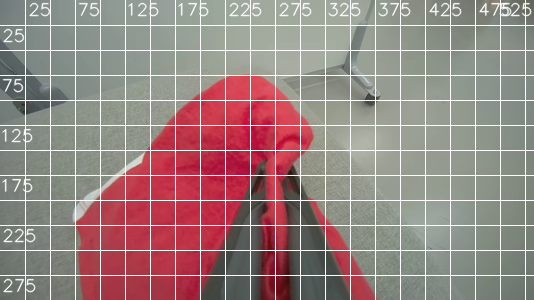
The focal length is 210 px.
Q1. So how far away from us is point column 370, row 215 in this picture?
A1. 0.183 m

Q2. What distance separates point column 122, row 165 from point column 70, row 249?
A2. 0.077 m

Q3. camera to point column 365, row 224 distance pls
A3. 0.179 m

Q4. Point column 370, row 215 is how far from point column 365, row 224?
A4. 0.010 m

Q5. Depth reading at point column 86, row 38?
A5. 0.394 m

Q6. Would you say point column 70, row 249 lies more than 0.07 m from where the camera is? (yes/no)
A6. Yes

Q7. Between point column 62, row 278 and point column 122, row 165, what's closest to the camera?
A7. Point column 62, row 278

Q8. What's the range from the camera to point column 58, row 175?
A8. 0.186 m

